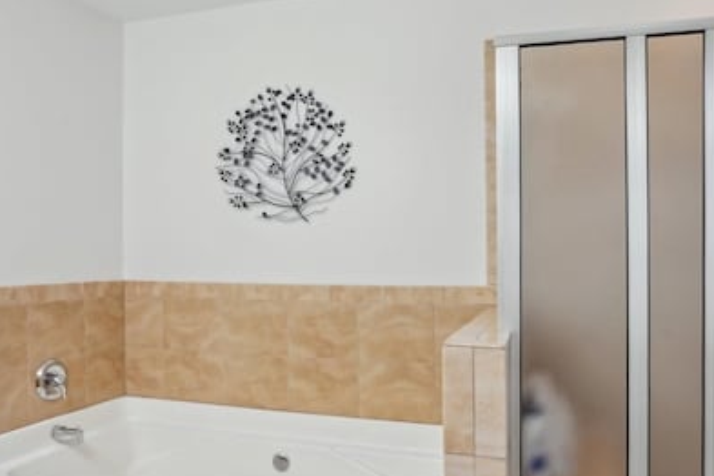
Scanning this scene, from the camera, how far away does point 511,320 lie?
1.77 meters

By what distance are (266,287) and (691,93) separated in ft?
5.95

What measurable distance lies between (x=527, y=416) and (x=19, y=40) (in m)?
2.33

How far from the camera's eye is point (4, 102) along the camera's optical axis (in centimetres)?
245

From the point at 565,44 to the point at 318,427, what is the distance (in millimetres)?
1816

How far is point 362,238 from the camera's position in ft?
8.85

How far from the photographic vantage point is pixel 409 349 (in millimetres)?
2629

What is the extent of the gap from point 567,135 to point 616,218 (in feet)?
0.85

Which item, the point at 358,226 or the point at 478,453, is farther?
the point at 358,226

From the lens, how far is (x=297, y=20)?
2806 mm

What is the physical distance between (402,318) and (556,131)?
1136 millimetres

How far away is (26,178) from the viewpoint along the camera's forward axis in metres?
2.54

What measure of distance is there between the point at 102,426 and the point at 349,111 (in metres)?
1.79

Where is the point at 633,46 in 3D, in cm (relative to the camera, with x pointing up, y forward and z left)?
(50, 171, -72)

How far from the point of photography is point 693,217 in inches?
65.5

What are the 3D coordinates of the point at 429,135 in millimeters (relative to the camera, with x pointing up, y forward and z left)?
(411, 2607, -292)

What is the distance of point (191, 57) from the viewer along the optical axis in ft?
9.81

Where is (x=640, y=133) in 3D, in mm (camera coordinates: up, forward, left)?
(271, 1697, -739)

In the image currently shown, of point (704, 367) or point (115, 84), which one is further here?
point (115, 84)

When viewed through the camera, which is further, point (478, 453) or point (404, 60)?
point (404, 60)

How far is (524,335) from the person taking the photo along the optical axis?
177 cm
